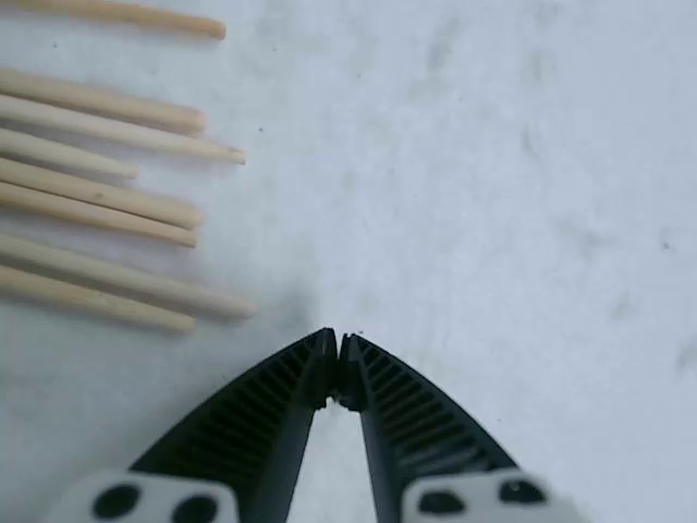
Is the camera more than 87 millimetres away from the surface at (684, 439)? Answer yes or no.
yes
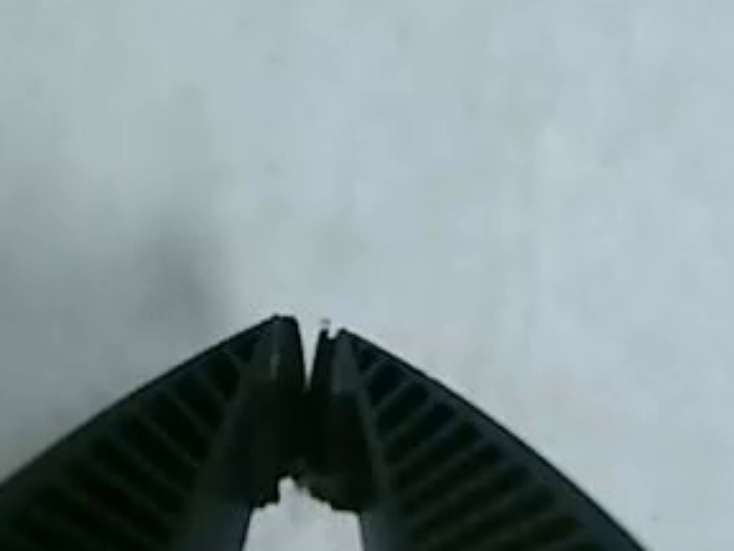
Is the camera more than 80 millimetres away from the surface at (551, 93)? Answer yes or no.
yes
